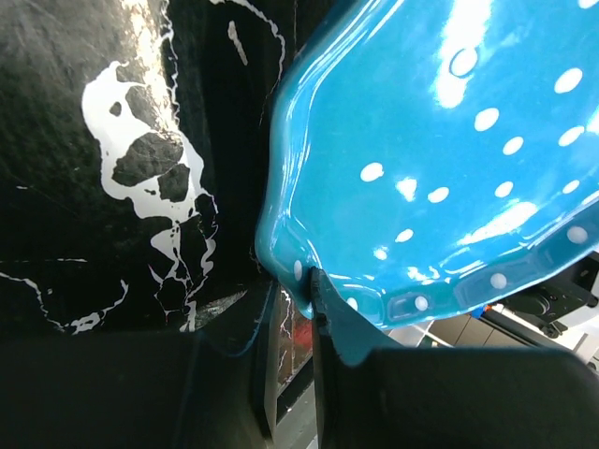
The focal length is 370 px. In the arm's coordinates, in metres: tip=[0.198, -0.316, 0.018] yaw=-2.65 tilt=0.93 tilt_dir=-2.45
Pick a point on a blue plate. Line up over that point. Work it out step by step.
Blue plate: at (433, 177)
Where the gripper would land: (296, 275)
Offset right in the picture ≈ 0.060 m
Offset up in the picture ≈ 0.028 m
Picture right, in the arm's axes = (cos(yaw), sin(yaw)) = (cos(-2.65), sin(-2.65)) = (-0.882, -0.472)
Picture up, in the arm's axes = (-sin(yaw), cos(yaw)) = (0.472, -0.882)
Move = offset right × picture right + offset up × picture up = 0.060 × (-0.882, -0.472) + 0.028 × (0.472, -0.882) = (-0.040, -0.053) m
Target = tip + move = (0.198, -0.316) + (-0.040, -0.053) = (0.158, -0.369) m
Length of the move = √((-0.040)² + (-0.053)²) = 0.066 m
Lined up already (within 0.02 m)? 0.066 ≥ 0.02, so no
